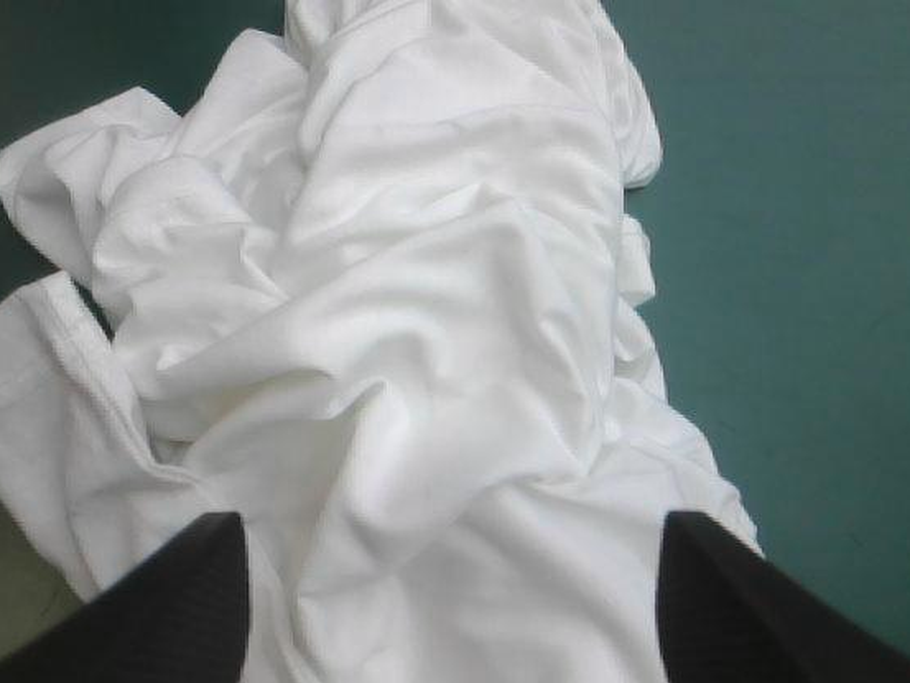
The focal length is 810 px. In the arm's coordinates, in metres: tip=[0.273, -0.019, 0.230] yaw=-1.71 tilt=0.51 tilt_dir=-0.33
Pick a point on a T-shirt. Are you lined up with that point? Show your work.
T-shirt: at (410, 329)
Spot straight below the gripper: (421, 522)
Offset right in the picture ≈ -0.002 m
Offset up in the picture ≈ 0.052 m
Picture right, in the arm's axes = (cos(yaw), sin(yaw)) = (cos(-1.71), sin(-1.71)) = (-0.139, -0.990)
Picture up, in the arm's axes = (-sin(yaw), cos(yaw)) = (0.990, -0.139)
Move = offset right × picture right + offset up × picture up = -0.002 × (-0.139, -0.990) + 0.052 × (0.990, -0.139) = (0.052, -0.005) m
Target = tip + move = (0.273, -0.019) + (0.052, -0.005) = (0.325, -0.024) m
Distance to move = √(0.052² + (-0.005)²) = 0.052 m
Lined up (within 0.02 m)? 0.052 ≥ 0.02, so no
